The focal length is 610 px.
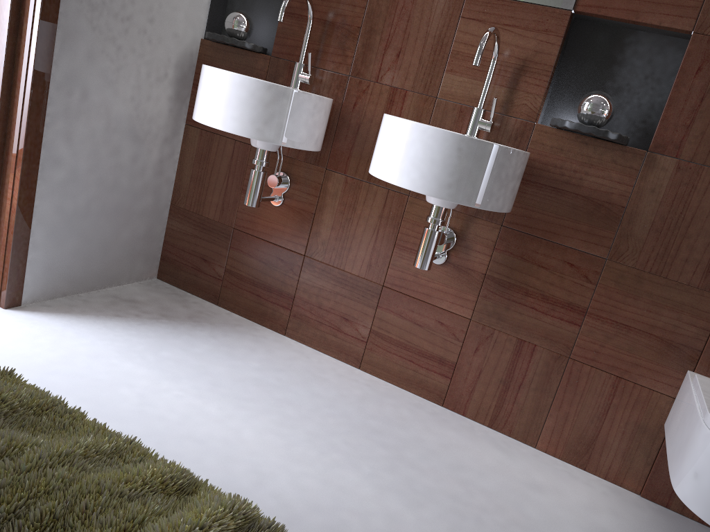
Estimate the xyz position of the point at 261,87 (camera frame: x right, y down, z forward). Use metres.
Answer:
(-0.26, -0.50, 1.74)

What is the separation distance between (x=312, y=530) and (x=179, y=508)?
831 mm

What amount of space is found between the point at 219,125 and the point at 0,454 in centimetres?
138

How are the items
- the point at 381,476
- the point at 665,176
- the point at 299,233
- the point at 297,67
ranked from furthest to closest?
the point at 299,233, the point at 297,67, the point at 665,176, the point at 381,476

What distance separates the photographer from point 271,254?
2.25m

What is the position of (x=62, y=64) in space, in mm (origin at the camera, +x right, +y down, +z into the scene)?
(-856, -592, 1801)

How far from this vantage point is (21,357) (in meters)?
1.67

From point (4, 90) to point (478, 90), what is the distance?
138cm

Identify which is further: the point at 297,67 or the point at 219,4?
the point at 219,4

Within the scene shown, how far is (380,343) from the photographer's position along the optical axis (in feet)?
6.93

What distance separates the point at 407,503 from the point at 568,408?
0.67 meters

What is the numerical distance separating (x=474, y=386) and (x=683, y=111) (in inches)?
39.4

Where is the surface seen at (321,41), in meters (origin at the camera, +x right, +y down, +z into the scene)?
(-0.11, -0.75, 2.06)

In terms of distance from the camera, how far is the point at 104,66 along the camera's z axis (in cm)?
193

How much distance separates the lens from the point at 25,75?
5.69 feet

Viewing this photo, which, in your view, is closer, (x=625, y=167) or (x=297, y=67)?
(x=625, y=167)

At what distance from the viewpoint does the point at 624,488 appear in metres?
1.83

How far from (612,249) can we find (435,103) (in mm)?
693

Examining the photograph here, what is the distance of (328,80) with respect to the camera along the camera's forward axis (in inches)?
81.5

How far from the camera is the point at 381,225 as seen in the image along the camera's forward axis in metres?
2.06

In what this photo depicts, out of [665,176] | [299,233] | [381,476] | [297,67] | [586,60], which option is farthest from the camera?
[299,233]

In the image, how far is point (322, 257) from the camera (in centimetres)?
216

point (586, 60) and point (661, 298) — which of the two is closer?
point (661, 298)
